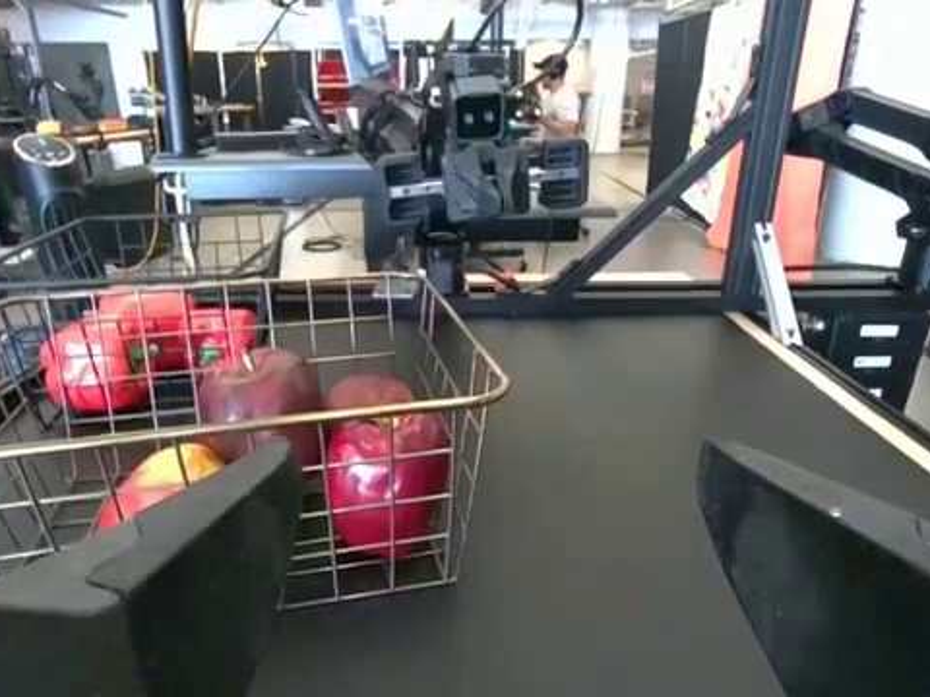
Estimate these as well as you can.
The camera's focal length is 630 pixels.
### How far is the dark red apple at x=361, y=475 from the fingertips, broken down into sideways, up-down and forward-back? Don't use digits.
Left two inches, down four inches and forward seven inches.

